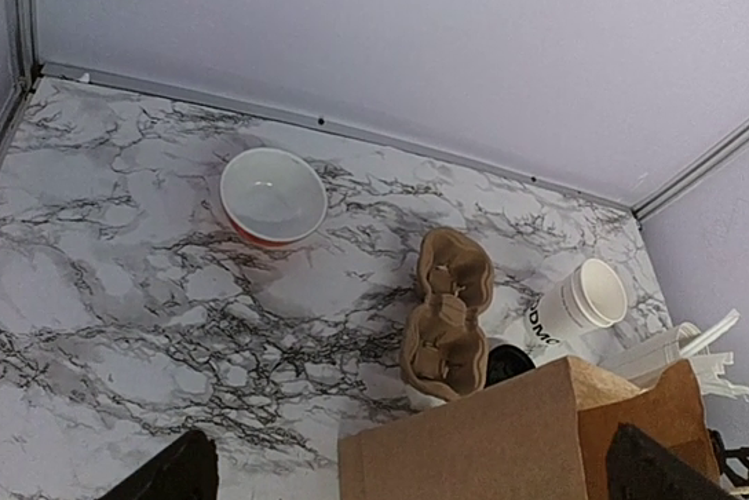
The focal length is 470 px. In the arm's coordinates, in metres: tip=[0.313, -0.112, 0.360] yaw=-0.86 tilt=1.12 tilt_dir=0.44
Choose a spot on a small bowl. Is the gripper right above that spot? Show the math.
Small bowl: at (274, 197)
Going straight down, the gripper lands at: (220, 482)
Gap right in the image ≈ 0.010 m
Gap up in the image ≈ 0.304 m
Image right, in the arm's axes = (cos(yaw), sin(yaw)) = (cos(-0.86), sin(-0.86)) = (0.652, -0.758)
Image up, in the arm's axes = (-sin(yaw), cos(yaw)) = (0.758, 0.652)
Move = gap right × image right + gap up × image up = 0.010 × (0.652, -0.758) + 0.304 × (0.758, 0.652) = (0.237, 0.191) m
Goal = tip + move = (0.313, -0.112) + (0.237, 0.191) = (0.550, 0.079) m
Distance to move = √(0.237² + 0.191²) = 0.304 m
Lined up (within 0.02 m)? 0.304 ≥ 0.02, so no
